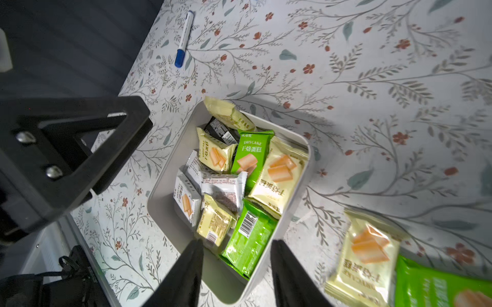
The pale yellow packet at (x=272, y=191) appears at a camera distance of 8 inches.
Relative to the gripper, the pale yellow packet at (x=272, y=191) is on the right.
In the left-right direction, the blue-capped marker at (x=180, y=55) is displaced from the claw by 6 inches to the left.
Straight-line range from the fingertips to the storage box at (x=231, y=288): 6 inches.
